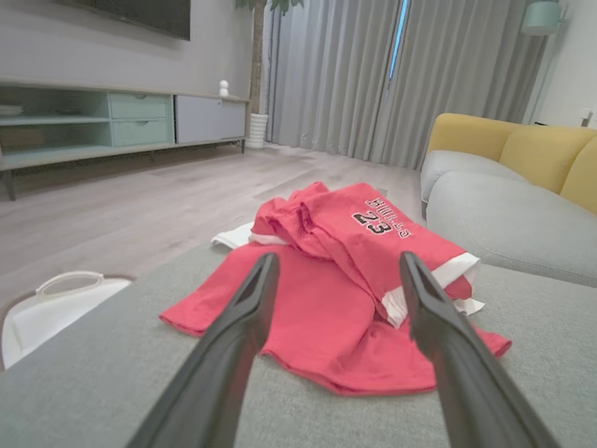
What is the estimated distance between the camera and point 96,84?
1.656m

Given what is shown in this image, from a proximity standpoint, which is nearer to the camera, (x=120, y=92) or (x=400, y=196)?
(x=120, y=92)

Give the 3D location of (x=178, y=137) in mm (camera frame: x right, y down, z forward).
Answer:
(-806, -581, 2192)

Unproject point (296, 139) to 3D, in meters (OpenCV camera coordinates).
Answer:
(-0.017, -1.061, 3.897)

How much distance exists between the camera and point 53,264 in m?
1.011

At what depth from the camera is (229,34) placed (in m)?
2.972

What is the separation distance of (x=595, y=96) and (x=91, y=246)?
282.6 cm

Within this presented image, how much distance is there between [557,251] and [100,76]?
2432 mm

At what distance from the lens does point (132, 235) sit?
123.7 cm

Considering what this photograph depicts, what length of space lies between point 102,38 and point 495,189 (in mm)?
2303

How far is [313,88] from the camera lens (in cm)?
366.4

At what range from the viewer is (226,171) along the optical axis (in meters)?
2.322

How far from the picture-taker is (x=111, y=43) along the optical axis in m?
2.001

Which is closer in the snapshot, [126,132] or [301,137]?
[126,132]

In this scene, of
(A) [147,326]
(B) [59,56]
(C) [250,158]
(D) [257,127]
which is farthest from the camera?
(D) [257,127]

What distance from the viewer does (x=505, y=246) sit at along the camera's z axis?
1.977 feet

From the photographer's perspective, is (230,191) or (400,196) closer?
(230,191)

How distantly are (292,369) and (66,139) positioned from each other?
2114 millimetres

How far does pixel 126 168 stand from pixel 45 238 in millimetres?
1036

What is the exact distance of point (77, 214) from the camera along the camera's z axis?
4.492 feet

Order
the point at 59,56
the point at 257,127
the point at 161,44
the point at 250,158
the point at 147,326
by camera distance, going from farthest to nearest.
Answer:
the point at 257,127, the point at 250,158, the point at 161,44, the point at 59,56, the point at 147,326

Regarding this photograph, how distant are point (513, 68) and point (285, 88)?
8.213 feet

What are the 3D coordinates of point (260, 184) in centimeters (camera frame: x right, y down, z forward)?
(-24.9, -26.3, 210.5)
